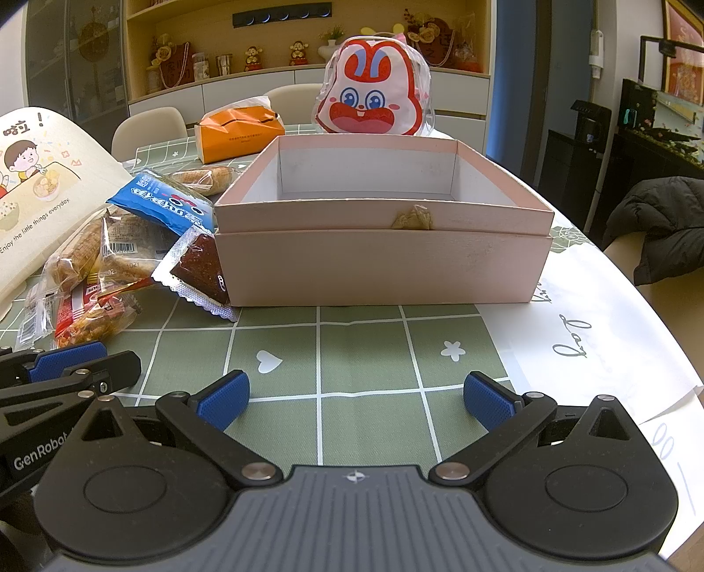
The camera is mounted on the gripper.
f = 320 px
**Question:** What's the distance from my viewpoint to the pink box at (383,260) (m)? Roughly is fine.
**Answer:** approximately 0.18 m

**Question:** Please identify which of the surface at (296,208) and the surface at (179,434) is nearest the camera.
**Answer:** the surface at (179,434)

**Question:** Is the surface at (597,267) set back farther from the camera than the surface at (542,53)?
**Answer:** no

